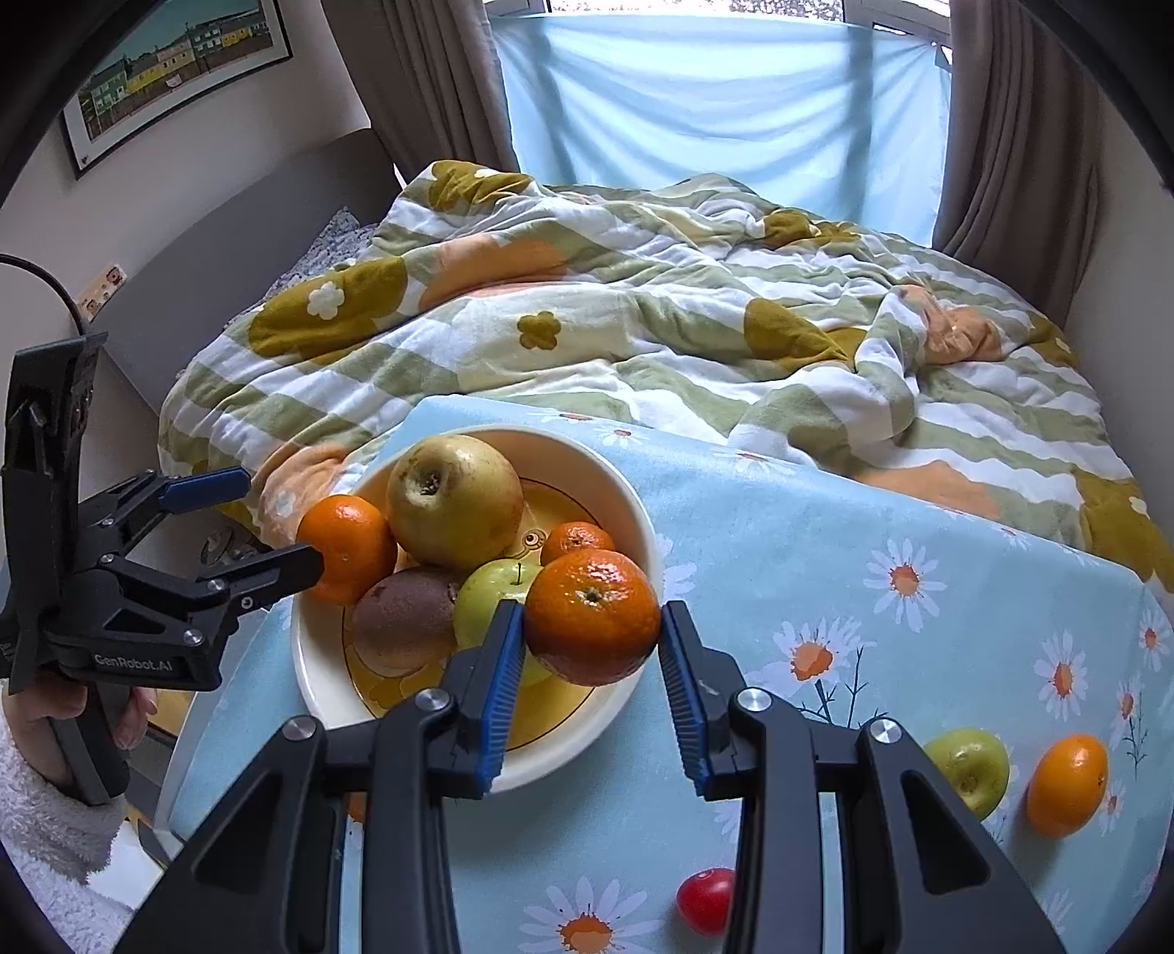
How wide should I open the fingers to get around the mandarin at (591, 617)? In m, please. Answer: ~0.035 m
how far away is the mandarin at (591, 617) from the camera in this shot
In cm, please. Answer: ~10.1 cm
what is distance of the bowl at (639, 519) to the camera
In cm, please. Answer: ~20.9 cm
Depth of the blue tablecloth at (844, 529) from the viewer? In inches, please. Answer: ~8.9 in
